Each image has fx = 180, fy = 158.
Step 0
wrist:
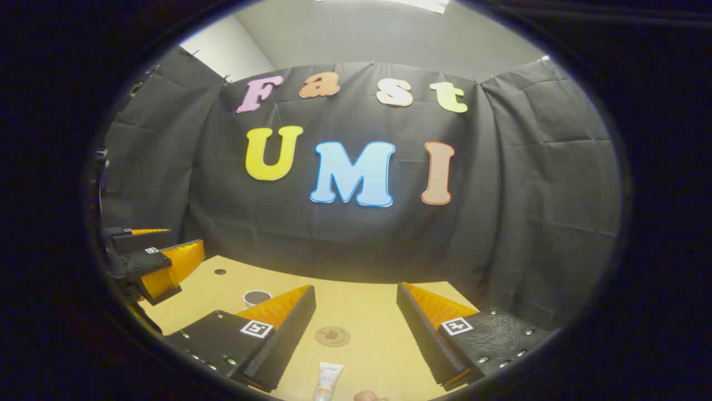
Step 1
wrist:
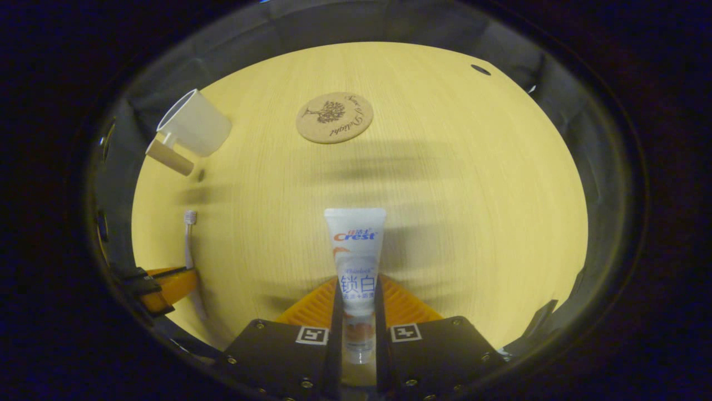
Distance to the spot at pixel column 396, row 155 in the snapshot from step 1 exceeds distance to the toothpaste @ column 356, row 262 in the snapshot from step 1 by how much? Relative to the toothpaste @ column 356, row 262 in the snapshot from step 1, the spot at pixel column 396, row 155 in the snapshot from step 1 is further back by 0.052 m.
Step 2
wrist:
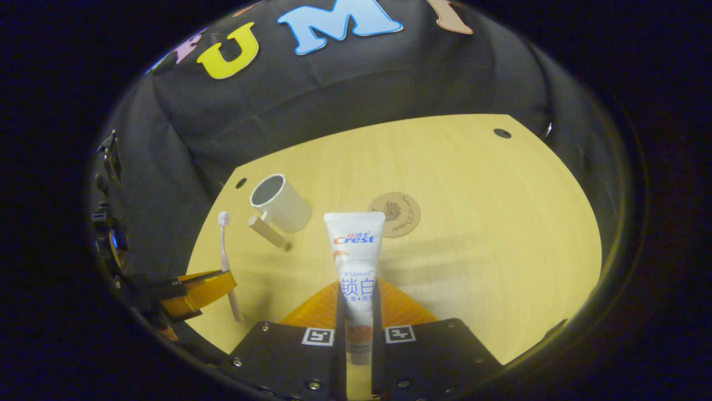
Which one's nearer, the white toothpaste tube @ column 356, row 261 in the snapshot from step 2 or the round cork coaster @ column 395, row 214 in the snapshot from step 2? Between the white toothpaste tube @ column 356, row 261 in the snapshot from step 2 and the round cork coaster @ column 395, row 214 in the snapshot from step 2, the one that comes first in depth is the white toothpaste tube.
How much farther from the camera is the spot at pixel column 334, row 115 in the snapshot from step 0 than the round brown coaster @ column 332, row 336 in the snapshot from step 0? Measured from the camera, the spot at pixel column 334, row 115 in the snapshot from step 0 sits behind the round brown coaster @ column 332, row 336 in the snapshot from step 0 by 0.428 m.
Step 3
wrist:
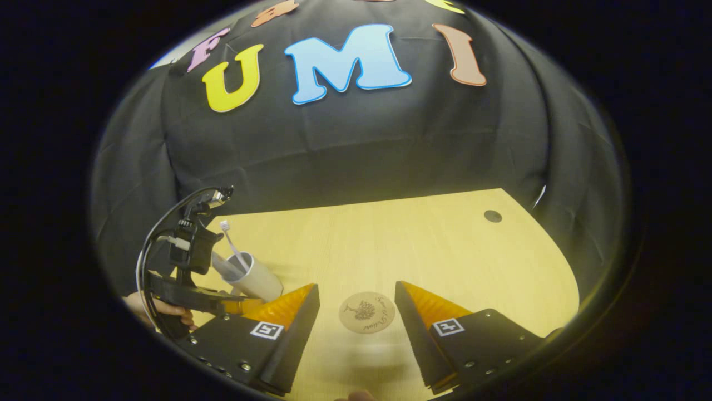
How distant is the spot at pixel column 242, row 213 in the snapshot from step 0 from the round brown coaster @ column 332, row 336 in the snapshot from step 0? Between the round brown coaster @ column 332, row 336 in the snapshot from step 0 and the spot at pixel column 242, row 213 in the snapshot from step 0, the distance is 0.753 m.
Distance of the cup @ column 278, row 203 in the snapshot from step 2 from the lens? The cup @ column 278, row 203 in the snapshot from step 2 is at a depth of 0.272 m.
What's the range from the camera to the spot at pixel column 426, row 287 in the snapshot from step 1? From where the picture was taken, the spot at pixel column 426, row 287 in the snapshot from step 1 is about 0.147 m away.
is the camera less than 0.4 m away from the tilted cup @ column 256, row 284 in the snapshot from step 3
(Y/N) Y
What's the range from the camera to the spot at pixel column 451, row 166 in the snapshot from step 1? The spot at pixel column 451, row 166 in the snapshot from step 1 is at a depth of 0.171 m.
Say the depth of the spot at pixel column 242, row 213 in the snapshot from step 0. By my estimate, the spot at pixel column 242, row 213 in the snapshot from step 0 is 0.777 m from the camera.
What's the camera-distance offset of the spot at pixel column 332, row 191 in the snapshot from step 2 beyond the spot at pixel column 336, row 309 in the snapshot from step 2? Along the optical axis, the spot at pixel column 332, row 191 in the snapshot from step 2 is offset behind the spot at pixel column 336, row 309 in the snapshot from step 2 by 0.291 m.
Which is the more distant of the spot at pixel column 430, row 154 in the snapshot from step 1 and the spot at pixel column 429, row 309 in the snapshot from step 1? Out of the spot at pixel column 430, row 154 in the snapshot from step 1 and the spot at pixel column 429, row 309 in the snapshot from step 1, the one further from the camera is the spot at pixel column 430, row 154 in the snapshot from step 1.
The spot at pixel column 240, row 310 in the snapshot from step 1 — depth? The depth of the spot at pixel column 240, row 310 in the snapshot from step 1 is 0.144 m.
